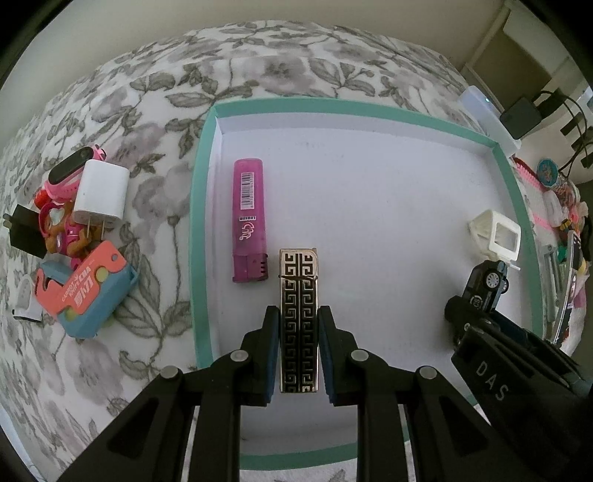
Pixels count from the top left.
Input: How much greater is the camera distance to the point at (433, 154) than to the point at (278, 233)?
Output: 2.8cm
Input: Need depth of the point at (345, 362) from the camera.
Output: 7.6cm
Input: Is the point at (359, 267) less than 9cm away from where the picture was taken? (yes/no)
Output: No
Input: What distance separates the point at (146, 202) from the camera?
Output: 14.4cm
Input: How far off is the point at (278, 233) from the point at (359, 267)?
Output: 5.6cm
Input: The point at (202, 184) closer than 6cm to the lens? (yes/no)
Output: No
Input: Can you tell how far the point at (264, 209) is from the camera?
Output: 14.6cm
Input: What's the length of the vector from the point at (264, 209) to the point at (146, 202)?
Output: 9.4cm
